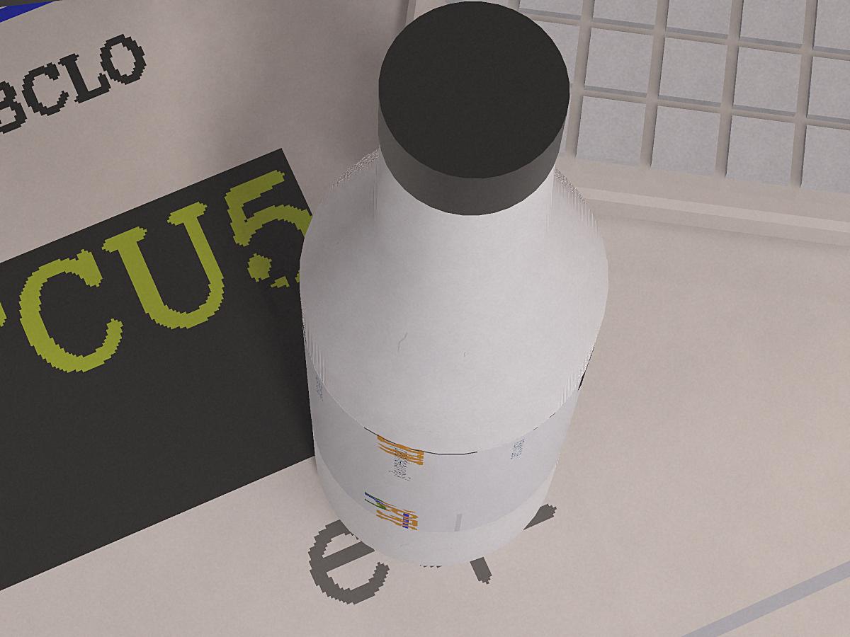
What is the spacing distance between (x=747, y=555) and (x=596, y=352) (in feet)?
0.21

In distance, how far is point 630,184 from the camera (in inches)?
23.62

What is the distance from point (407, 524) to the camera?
542mm

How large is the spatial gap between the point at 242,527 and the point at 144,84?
0.397ft

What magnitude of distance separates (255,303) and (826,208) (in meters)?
0.15

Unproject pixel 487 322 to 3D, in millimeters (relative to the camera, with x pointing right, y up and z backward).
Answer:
(11, -1, -428)

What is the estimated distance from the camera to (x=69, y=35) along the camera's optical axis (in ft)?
2.05

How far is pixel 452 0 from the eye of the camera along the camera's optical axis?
612mm

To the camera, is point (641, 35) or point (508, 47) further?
point (641, 35)

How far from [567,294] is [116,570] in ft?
0.61

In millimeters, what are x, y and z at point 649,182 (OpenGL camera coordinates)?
(56, 34, -600)

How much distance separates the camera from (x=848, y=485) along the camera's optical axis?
23.33 inches

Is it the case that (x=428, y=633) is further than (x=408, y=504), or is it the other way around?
(x=428, y=633)

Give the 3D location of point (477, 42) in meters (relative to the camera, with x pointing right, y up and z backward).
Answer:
(0.008, 0.043, -0.375)

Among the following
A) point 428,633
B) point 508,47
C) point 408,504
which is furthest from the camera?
point 428,633

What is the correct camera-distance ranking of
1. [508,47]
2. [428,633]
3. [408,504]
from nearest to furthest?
[508,47] < [408,504] < [428,633]

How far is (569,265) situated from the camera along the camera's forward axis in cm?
43.7

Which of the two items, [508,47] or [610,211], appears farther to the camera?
[610,211]

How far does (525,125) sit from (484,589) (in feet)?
0.76

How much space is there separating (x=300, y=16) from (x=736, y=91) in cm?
11.6

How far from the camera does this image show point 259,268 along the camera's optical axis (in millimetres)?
606

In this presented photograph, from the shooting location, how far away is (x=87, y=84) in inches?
24.40

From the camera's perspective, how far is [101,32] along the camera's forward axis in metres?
0.62
